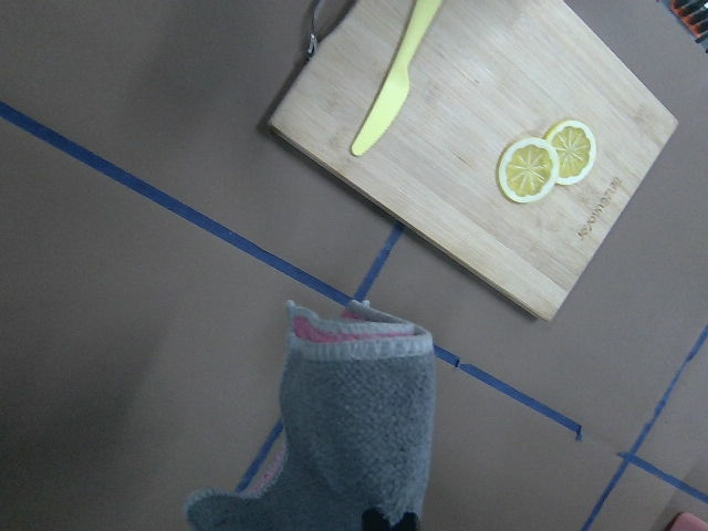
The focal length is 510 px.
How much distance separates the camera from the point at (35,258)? 38.4 centimeters
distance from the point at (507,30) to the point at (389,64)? 11.1 centimeters
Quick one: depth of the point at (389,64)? 41.6 centimeters
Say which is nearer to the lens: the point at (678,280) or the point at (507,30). The point at (507,30)
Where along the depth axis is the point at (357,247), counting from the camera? 45.3 centimeters
